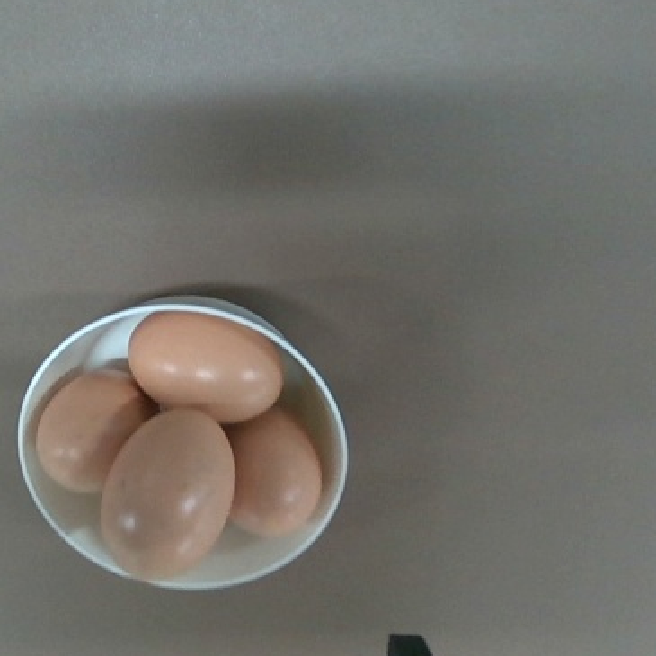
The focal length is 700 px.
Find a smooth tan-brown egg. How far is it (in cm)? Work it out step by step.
Position in the image: (275, 457)
Edge pixels: (272, 409), (277, 536)
Span in pixels = sqrt((277 - 272)^2 + (536 - 409)^2) = 127 px
Actual span ≈ 4.8 cm
Depth = focal length * actual span / span in pixels = 700 * 4.8 / 127 = 26.5 cm
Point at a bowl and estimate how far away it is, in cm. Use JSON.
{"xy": [239, 559], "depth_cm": 27.7}
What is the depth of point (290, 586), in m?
0.336
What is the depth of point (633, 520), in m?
0.310
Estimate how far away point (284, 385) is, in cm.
27.4
